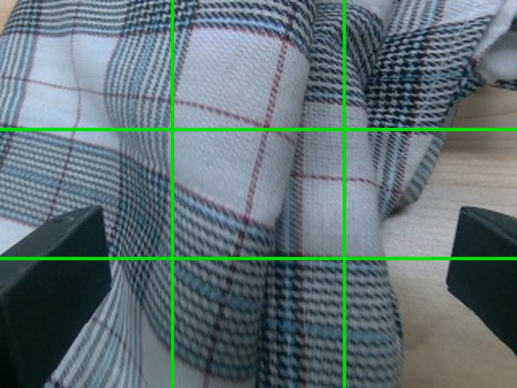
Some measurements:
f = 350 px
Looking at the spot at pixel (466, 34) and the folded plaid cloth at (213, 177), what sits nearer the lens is the folded plaid cloth at (213, 177).
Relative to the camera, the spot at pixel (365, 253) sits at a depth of 9 cm.
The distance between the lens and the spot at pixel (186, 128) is 8 cm.
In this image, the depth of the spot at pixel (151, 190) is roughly 10 cm.
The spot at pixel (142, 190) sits 10 cm from the camera.
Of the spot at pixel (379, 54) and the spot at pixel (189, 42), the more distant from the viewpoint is the spot at pixel (379, 54).
